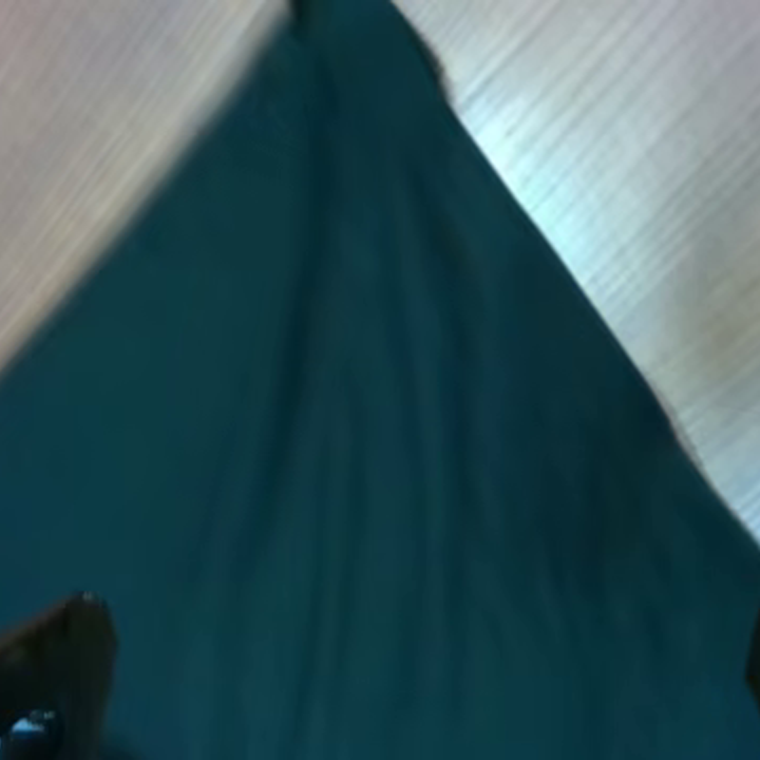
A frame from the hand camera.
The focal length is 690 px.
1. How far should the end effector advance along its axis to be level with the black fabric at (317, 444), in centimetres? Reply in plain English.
Projected onto the approach axis, the distance from the fingertips to the black fabric at (317, 444) comes to 20.3 cm.
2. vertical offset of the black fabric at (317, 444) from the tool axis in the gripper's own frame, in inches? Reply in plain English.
The up/down offset of the black fabric at (317, 444) from the tool axis, in the gripper's own frame, is 3.5 in down.
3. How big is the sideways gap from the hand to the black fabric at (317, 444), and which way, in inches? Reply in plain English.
The off-center distance of the black fabric at (317, 444) from the gripper centerline is 2.1 in left.
